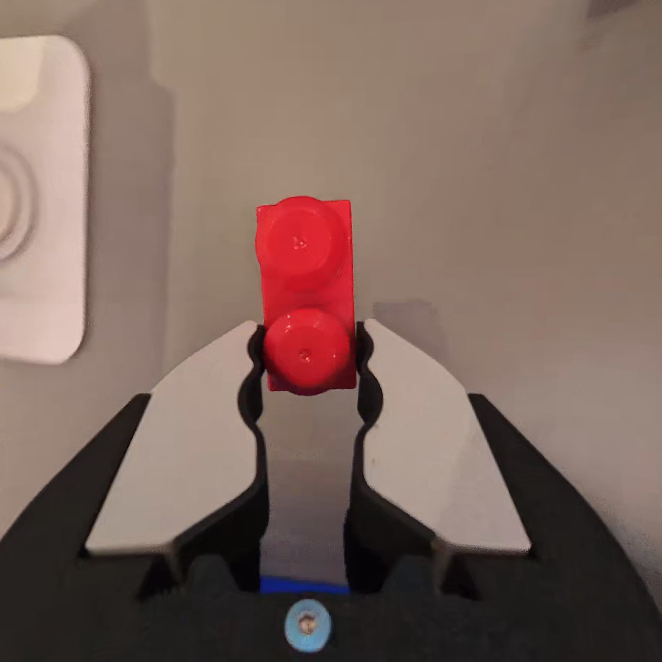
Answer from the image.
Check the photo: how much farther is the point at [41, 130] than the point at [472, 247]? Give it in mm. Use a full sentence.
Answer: Along the optical axis, the point at [41, 130] is offset behind the point at [472, 247] by 45 millimetres.
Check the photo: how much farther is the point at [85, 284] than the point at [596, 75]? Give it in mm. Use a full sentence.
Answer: Along the optical axis, the point at [85, 284] is offset behind the point at [596, 75] by 62 millimetres.
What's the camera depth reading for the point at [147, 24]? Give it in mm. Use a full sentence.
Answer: From the viewpoint of this photo, the point at [147, 24] is 265 millimetres away.
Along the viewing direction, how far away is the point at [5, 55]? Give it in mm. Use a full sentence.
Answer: From where the picture was taken, the point at [5, 55] is about 281 millimetres away.
